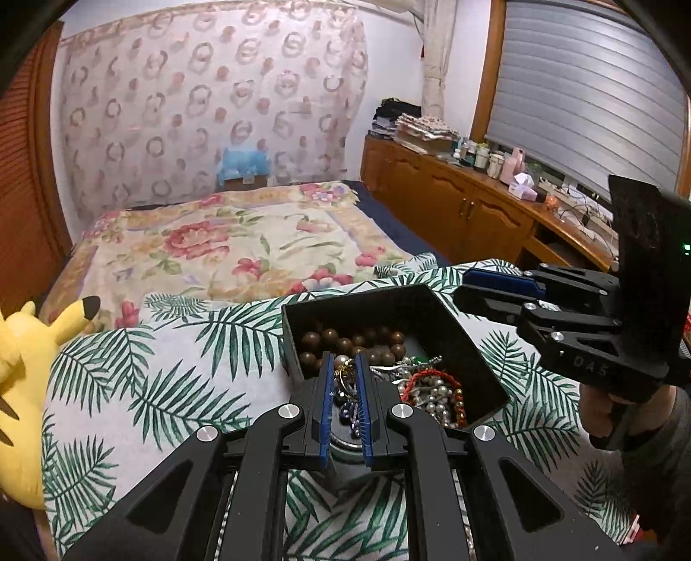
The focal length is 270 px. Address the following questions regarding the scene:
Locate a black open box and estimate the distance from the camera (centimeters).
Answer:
[346, 313], 21.1 centimeters

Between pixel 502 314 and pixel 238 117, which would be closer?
pixel 502 314

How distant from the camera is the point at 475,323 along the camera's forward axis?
0.281 m

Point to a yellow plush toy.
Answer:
(26, 371)

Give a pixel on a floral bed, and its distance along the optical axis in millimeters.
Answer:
(242, 242), 865 millimeters

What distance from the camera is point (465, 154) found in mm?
1481

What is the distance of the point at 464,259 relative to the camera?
138.8cm

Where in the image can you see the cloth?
[173, 371]

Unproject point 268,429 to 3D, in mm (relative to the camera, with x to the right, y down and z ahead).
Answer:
(-23, 41, 71)

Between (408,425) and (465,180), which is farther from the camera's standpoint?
(465,180)

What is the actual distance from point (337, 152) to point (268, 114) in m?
0.629

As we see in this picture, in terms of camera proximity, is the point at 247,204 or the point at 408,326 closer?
the point at 408,326

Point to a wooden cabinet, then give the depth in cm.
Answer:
(467, 203), 127.6 cm

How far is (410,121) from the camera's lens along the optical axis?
1444mm

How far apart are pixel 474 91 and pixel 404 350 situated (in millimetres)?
2031

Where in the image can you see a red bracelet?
(428, 378)

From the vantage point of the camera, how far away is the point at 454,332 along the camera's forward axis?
7.82 inches

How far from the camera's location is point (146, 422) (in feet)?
0.483

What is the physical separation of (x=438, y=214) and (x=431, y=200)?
10.3cm

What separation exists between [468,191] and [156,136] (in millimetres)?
1977

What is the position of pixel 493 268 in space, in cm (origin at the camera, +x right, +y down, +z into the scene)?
(24.0, -4.1, 38.1)

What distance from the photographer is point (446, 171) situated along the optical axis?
134.6cm

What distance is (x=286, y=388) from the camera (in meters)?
0.198
